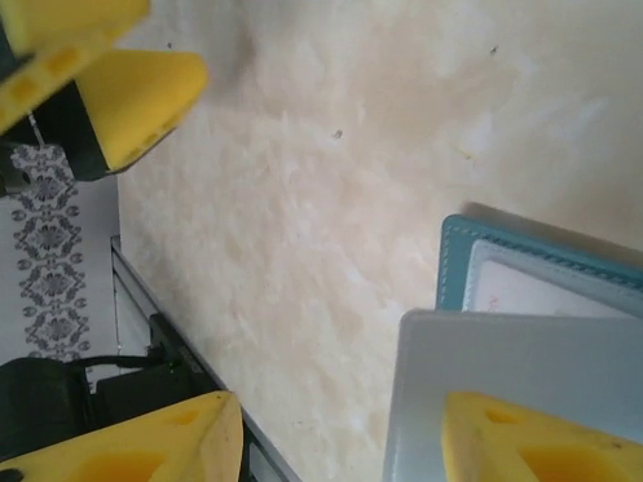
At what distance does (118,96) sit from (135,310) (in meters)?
0.387

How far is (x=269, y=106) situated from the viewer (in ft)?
0.802

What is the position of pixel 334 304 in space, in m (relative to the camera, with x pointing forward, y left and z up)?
(0.216, -0.006, -0.027)

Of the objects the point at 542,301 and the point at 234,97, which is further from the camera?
the point at 234,97

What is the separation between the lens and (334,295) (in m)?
0.215

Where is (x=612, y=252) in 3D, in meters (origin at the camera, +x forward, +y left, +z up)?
(0.112, -0.066, -0.003)

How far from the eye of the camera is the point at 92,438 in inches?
2.92

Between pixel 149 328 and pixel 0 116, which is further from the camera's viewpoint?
pixel 149 328

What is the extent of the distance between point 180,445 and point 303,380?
181 millimetres

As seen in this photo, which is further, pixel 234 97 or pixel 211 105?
pixel 211 105

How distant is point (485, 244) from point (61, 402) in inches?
12.02

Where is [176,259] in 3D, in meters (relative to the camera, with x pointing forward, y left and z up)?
(0.411, 0.115, -0.014)

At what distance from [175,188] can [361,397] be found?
9.74 inches

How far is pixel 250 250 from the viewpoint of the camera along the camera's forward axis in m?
0.285

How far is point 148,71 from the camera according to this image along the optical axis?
22.7 centimetres

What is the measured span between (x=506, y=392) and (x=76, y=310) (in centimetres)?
64.7

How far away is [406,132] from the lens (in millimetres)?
164

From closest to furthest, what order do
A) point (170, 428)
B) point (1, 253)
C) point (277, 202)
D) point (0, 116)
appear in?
point (170, 428) < point (0, 116) < point (277, 202) < point (1, 253)

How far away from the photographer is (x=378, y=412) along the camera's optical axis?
19.8 centimetres

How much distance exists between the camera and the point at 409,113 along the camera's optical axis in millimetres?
162

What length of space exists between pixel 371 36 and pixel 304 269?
0.351ft

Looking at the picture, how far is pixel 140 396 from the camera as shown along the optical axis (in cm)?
36.2

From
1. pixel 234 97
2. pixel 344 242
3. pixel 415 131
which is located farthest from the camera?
pixel 234 97
